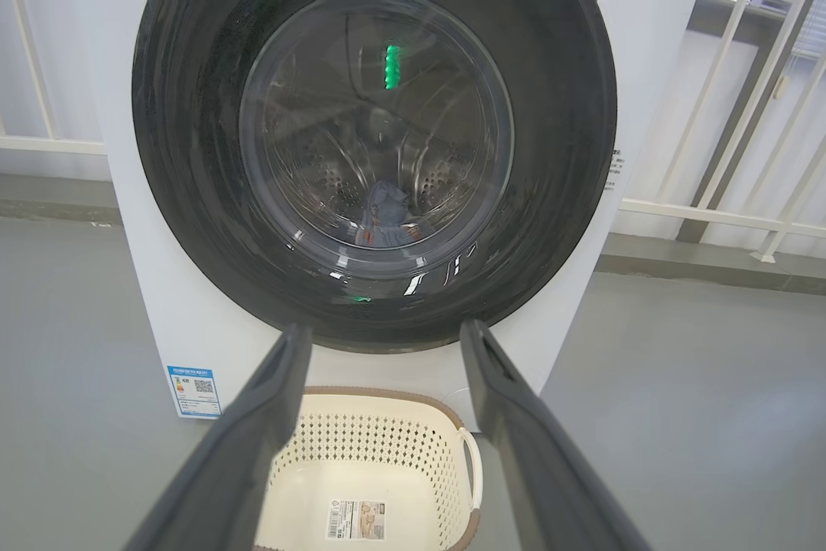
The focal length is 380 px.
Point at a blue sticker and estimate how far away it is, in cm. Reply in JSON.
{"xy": [192, 381], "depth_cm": 53.8}
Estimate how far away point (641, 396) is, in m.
0.744
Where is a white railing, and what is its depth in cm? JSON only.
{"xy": [86, 146], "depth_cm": 101.2}
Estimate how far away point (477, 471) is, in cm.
41.7
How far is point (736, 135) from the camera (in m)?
1.079
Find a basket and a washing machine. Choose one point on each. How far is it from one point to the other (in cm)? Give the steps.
Basket: at (369, 490), depth ~ 52.5 cm
Washing machine: at (372, 150), depth ~ 42.0 cm
Gap across the image ~ 44.8 cm
Depth gap = 52.5 - 42.0 = 10.5 cm
Distance = sqrt(gap across the image**2 + depth gap**2) = sqrt(44.8**2 + 10.5**2) = 46.0 cm
